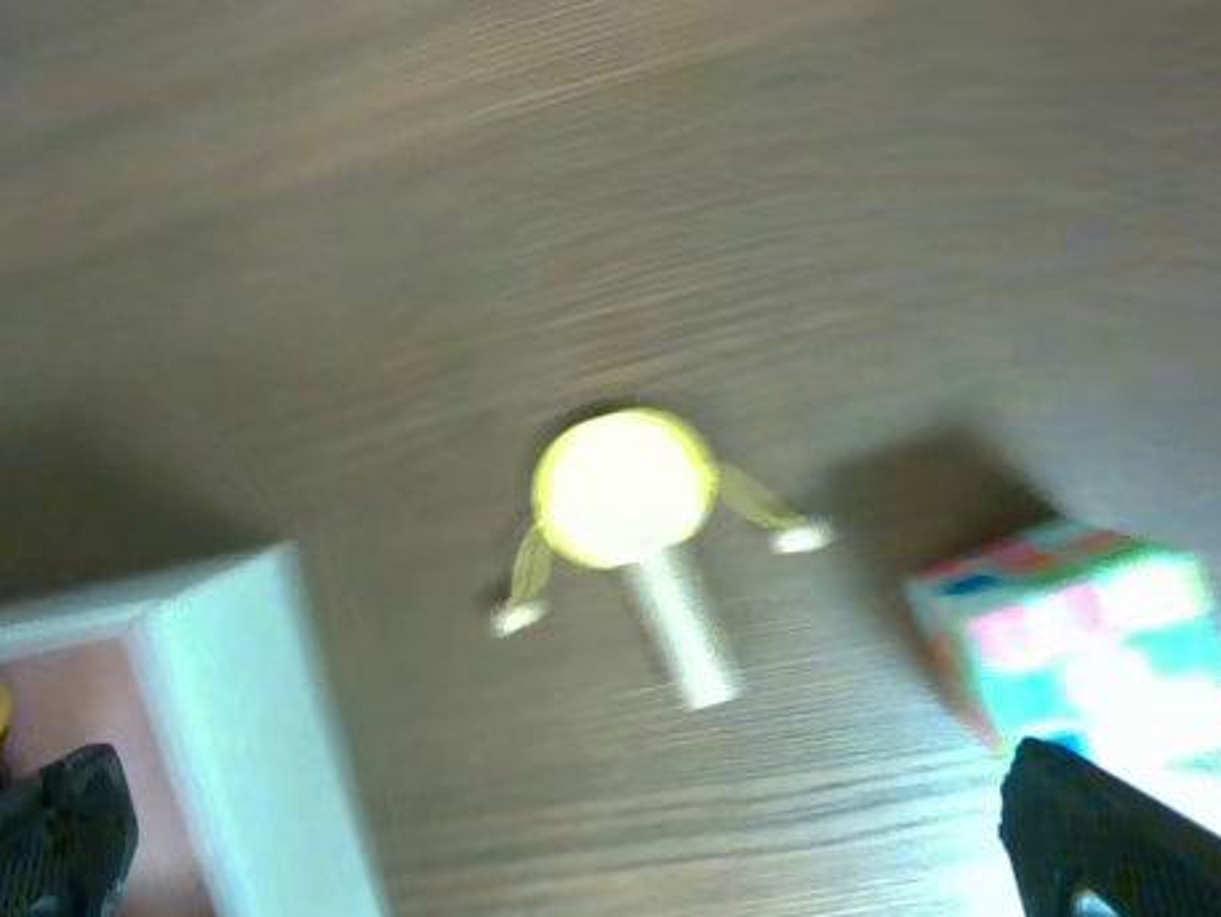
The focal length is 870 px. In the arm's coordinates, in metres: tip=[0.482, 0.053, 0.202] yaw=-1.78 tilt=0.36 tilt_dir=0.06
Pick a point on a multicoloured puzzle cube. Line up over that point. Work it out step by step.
Multicoloured puzzle cube: at (1067, 617)
Where the gripper would land: (608, 531)
Error right in the picture: about 0.128 m
Error up in the picture: about -0.016 m
Picture right, in the arm's axes = (cos(yaw), sin(yaw)) = (cos(-1.78), sin(-1.78)) = (-0.208, -0.978)
Picture up, in the arm's axes = (-sin(yaw), cos(yaw)) = (0.978, -0.208)
Move = error right * picture right + error up * picture up = 0.128 * (-0.208, -0.978) + (-0.016) * (0.978, -0.208) = (-0.042, -0.122) m
Goal = tip + move = (0.482, 0.053) + (-0.042, -0.122) = (0.440, -0.069) m
Length of the move = sqrt((-0.042)^2 + (-0.122)^2) = 0.129 m
Lined up already (within 0.02 m)? 0.129 >= 0.02, so no
